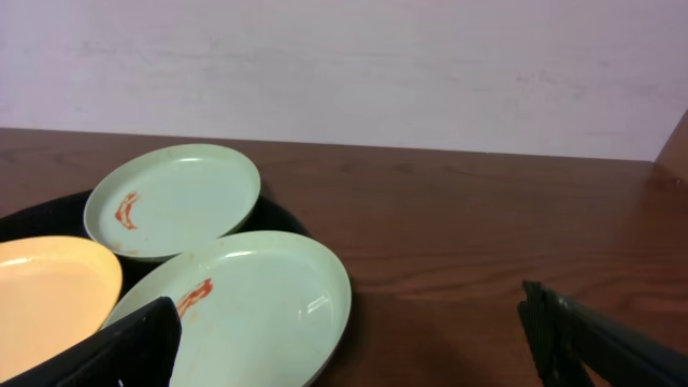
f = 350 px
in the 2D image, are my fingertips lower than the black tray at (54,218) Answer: yes
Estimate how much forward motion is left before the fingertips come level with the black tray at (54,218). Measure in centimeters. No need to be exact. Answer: 26
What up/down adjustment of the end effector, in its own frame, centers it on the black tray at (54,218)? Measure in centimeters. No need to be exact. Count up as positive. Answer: -11
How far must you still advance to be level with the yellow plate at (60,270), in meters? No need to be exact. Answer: 0.19
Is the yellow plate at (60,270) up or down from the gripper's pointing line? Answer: down
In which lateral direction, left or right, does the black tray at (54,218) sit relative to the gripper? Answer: left
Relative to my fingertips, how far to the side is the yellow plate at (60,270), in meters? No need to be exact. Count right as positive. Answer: -0.26
